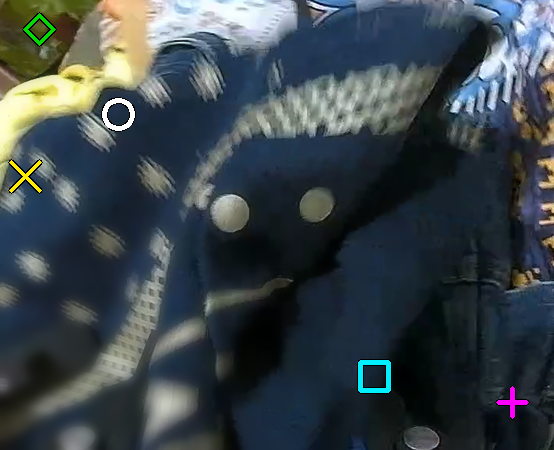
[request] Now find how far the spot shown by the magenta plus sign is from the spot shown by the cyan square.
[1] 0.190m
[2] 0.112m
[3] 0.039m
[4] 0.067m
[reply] 4
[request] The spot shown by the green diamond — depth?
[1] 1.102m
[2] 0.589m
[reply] 1
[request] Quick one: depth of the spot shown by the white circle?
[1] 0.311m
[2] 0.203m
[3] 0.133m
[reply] 3
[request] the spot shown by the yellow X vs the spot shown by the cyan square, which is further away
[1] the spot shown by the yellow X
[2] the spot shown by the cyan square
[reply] 1
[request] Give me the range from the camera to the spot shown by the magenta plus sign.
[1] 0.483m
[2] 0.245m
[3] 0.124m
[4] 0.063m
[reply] 3
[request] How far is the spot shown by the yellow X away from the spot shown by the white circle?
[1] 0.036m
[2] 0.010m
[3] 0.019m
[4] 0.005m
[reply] 1
